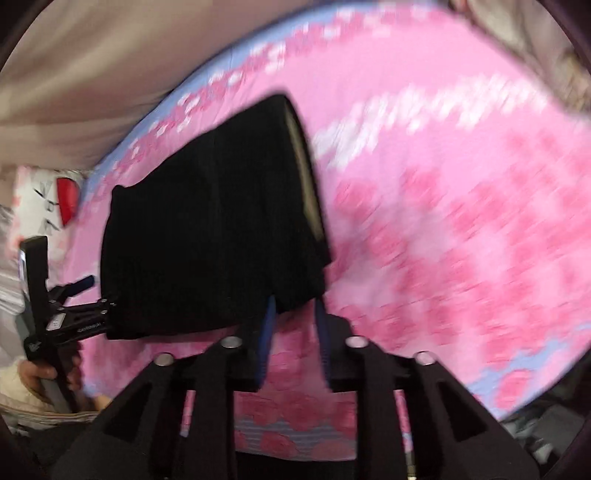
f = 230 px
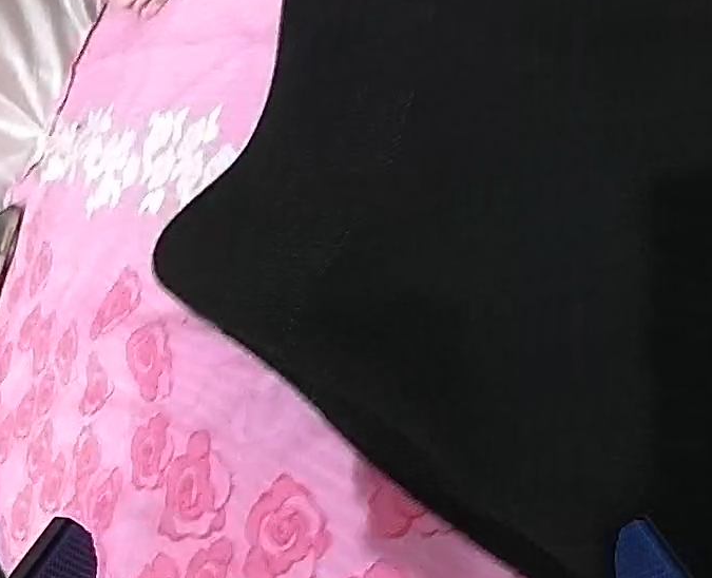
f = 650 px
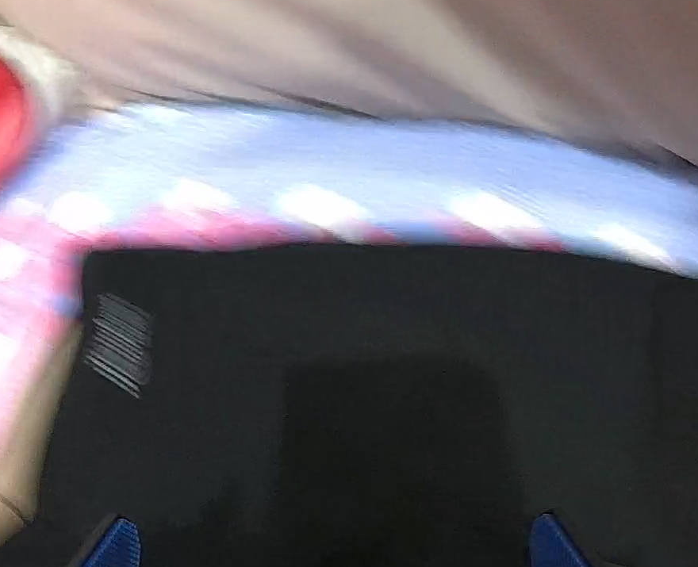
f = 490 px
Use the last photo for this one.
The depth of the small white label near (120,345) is 254 millimeters.
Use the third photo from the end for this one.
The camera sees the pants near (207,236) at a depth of 192 millimeters.
